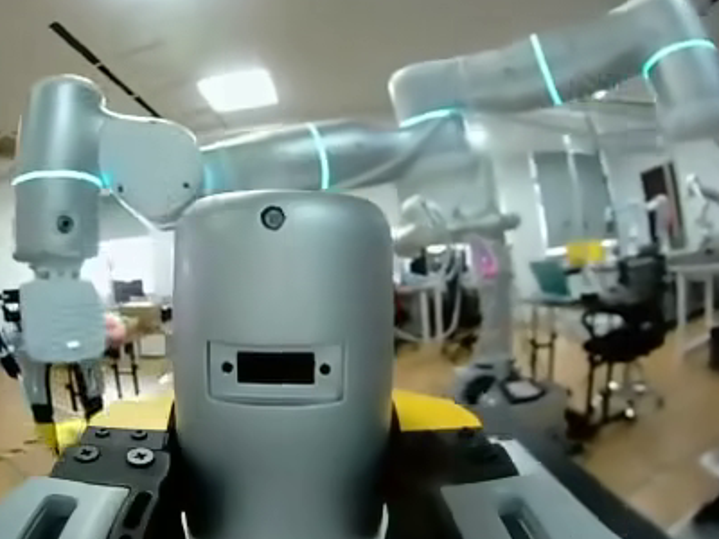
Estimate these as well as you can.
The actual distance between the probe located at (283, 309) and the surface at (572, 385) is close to 273 centimeters.
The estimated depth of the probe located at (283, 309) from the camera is 7 centimeters.
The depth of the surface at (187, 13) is 179 centimeters.
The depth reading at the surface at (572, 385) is 222 centimeters.
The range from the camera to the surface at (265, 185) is 44 centimeters.
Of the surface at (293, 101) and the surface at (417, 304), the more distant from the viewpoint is the surface at (417, 304).
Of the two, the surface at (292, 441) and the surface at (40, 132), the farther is the surface at (40, 132).
